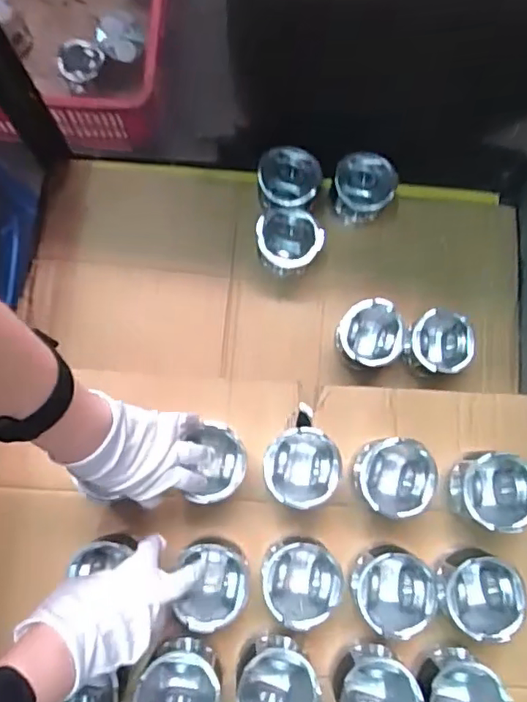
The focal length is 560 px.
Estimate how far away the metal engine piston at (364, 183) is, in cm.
77.1
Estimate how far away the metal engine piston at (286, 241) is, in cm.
76.2
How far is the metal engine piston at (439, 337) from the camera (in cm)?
73.3
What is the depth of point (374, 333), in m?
0.702
